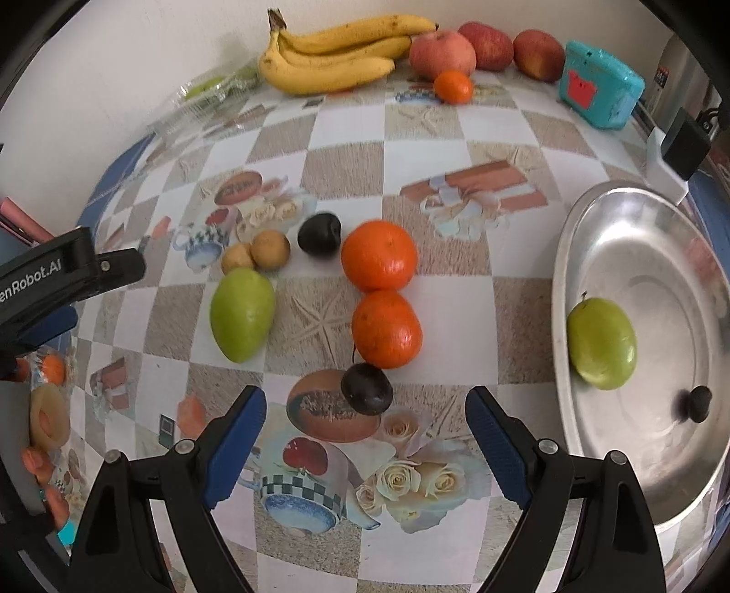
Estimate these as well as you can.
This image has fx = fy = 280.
What's farther from the viewpoint: pixel column 151, row 314 or the dark plum near column 368, row 387?
pixel column 151, row 314
Compare pixel column 563, row 357 with the table near column 456, row 328: which one is closer to the camera?
pixel column 563, row 357
How far is it from the dark plum near column 368, row 387 over to pixel column 503, row 234, in millimeters? Digits only.
122
Looking at this photo, what's the depth of pixel column 264, row 211, in millimeters? Digits only.
197
What depth does the camera see the green fruit near column 243, row 313 at, in millimeters? Digits only.
138
